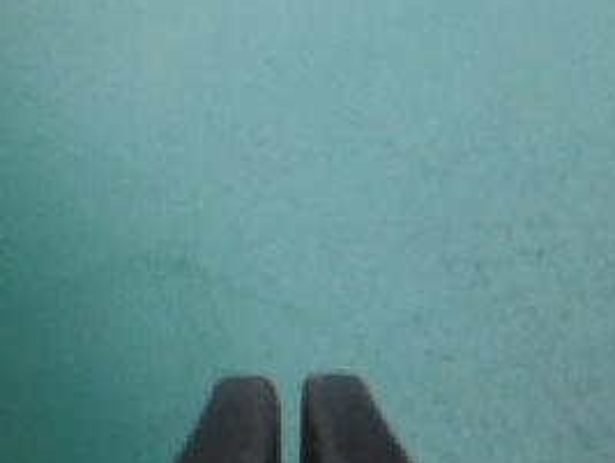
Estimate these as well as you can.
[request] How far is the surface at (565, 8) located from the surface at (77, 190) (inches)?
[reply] It comes to 8.0 in.
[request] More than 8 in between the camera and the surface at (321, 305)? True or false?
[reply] true
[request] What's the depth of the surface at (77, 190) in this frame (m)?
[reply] Depth: 0.440 m.
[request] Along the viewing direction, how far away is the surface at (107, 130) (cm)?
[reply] It's roughly 44.9 cm from the lens.
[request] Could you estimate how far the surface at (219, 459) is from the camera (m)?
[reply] Depth: 0.098 m.
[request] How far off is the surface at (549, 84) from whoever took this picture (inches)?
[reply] Somewhere near 16.9 in.
